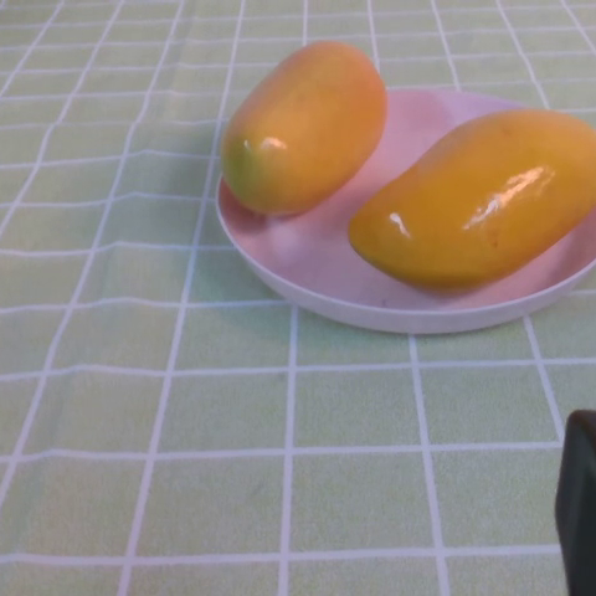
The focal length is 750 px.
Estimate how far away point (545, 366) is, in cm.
28.7
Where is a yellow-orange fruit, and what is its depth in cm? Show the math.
Position in the image: (308, 127)
Opposite edges: (259, 84), (351, 176)
Size in pixels = √((351 − 259)² + (176 − 84)²) = 130 px
Physical size ≈ 5.9 cm
Distance from the camera = focal length × physical size / size in pixels = 750 × 5.9 / 130 = 34.0 cm
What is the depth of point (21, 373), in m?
0.296
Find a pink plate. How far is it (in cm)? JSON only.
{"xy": [303, 257], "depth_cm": 34.0}
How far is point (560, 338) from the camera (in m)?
0.298
